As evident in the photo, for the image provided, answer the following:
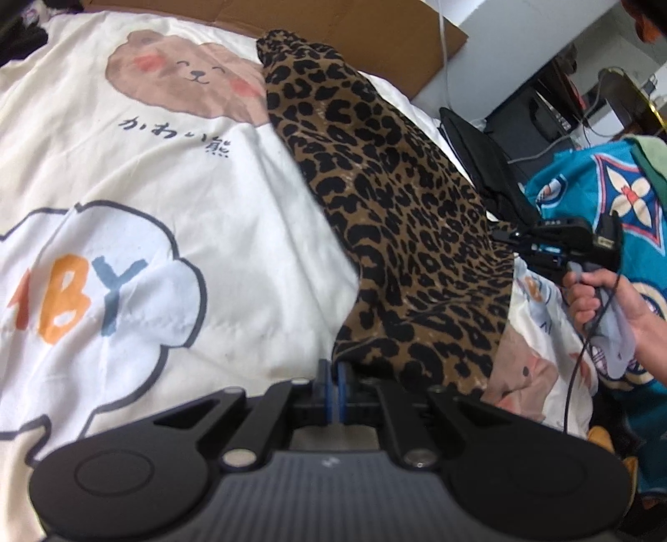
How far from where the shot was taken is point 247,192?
20.6 centimetres

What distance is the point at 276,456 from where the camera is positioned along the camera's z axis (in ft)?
0.200

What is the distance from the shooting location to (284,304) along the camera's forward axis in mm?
181

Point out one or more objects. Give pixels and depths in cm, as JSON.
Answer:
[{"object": "leopard-print garment", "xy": [400, 217], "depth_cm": 26.8}, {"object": "cream cover", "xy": [175, 200], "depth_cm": 17.0}]

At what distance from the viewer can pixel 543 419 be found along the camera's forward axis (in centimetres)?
28.0

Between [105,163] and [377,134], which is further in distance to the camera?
[377,134]

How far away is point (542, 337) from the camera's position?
344 millimetres

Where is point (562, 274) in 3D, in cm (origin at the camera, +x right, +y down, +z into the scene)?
(31.4, -2.7, 33.4)

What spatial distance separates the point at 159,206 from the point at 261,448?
157 millimetres

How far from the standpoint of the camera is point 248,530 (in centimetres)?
3.9

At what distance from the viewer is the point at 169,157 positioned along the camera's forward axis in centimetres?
17.9

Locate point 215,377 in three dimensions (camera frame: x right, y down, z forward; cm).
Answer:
(-5.4, 3.9, 13.4)

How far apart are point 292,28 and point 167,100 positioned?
42.2cm

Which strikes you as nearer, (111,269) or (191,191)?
(111,269)

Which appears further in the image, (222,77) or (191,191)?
(222,77)

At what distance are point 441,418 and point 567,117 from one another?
3.966 feet

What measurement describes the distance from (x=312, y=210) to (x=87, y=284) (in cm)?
16.7

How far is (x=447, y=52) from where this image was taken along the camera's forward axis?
18.23 inches
